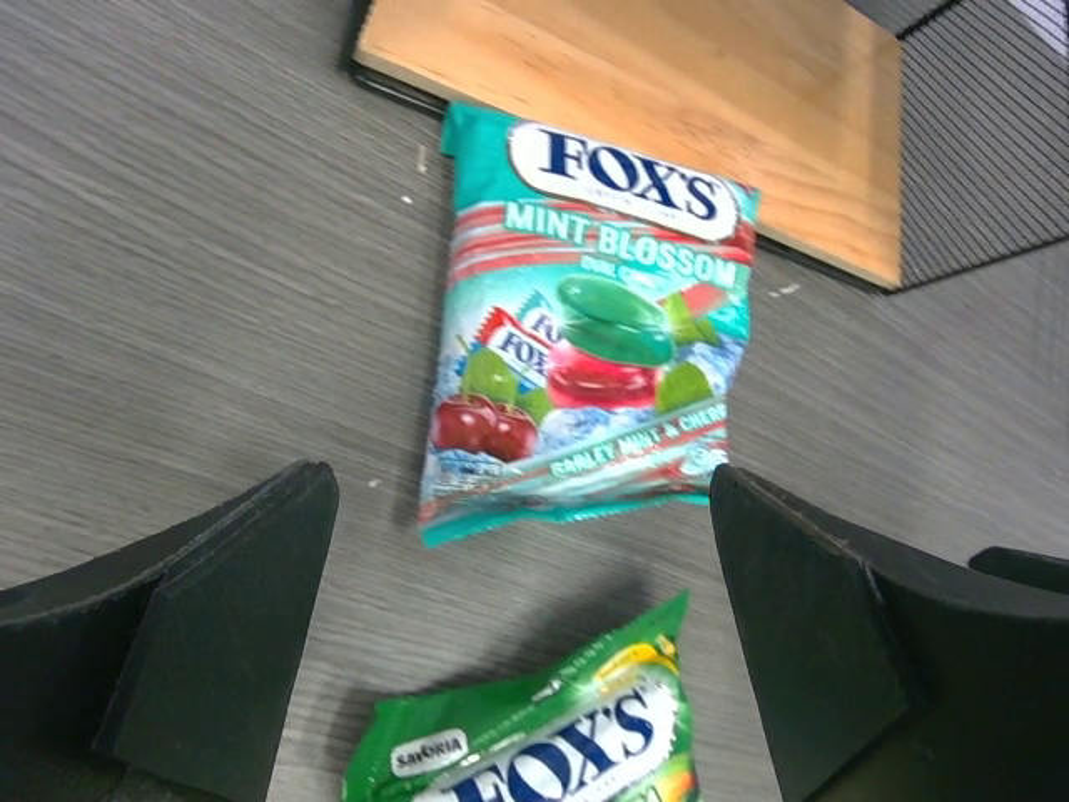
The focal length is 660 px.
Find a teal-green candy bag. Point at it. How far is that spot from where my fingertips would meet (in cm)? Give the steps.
Where the fingertips would meet: pixel (521, 485), depth ≈ 14.9 cm
Teal-green candy bag: pixel (595, 324), depth ≈ 23.0 cm
Forward = object depth − fingertip depth = 23.0 − 14.9 = 8.1 cm
Right of the fingertips ≈ 2.4 cm
Down from the fingertips ≈ -4.6 cm
Distance = √(forward² + right² + down²) = √(8.1² + 2.4² + (-4.6)²) = 9.6 cm
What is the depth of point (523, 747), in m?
0.202
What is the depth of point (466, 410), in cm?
20.9
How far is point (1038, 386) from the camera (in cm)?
41.7
